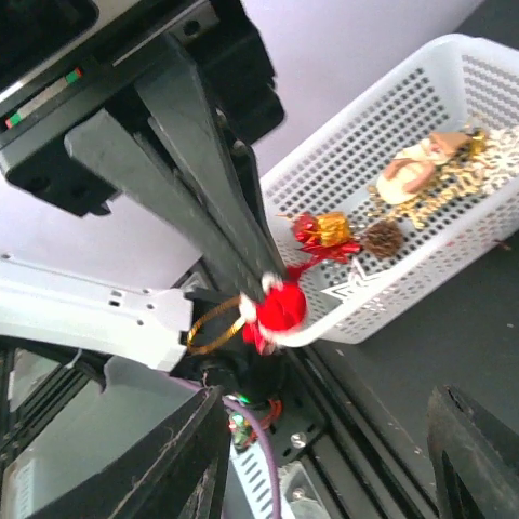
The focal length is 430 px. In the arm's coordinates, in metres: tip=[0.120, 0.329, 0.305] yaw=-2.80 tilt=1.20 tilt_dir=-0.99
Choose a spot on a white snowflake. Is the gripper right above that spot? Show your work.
White snowflake: pixel (511, 151)
Spot straight below the gripper: right of the image
Error right in the image ≈ 0.073 m (measured in the arm's xy plane; from this camera angle, the point appears left of the landing spot)
Error up in the image ≈ 0.338 m
Image right, in the arm's axes = (cos(yaw), sin(yaw)) = (cos(-2.80), sin(-2.80)) = (-0.942, -0.335)
Image up, in the arm's axes = (-sin(yaw), cos(yaw)) = (0.335, -0.942)
Move = error right · image right + error up · image up = 0.073 · (-0.942, -0.335) + 0.338 · (0.335, -0.942) = (0.044, -0.343) m
New position = tip + move = (0.120, 0.329) + (0.044, -0.343) = (0.164, -0.014) m
Length of the move = √(0.044² + (-0.343)²) = 0.346 m
Lined up (within 0.02 m)? 0.346 ≥ 0.02, so no
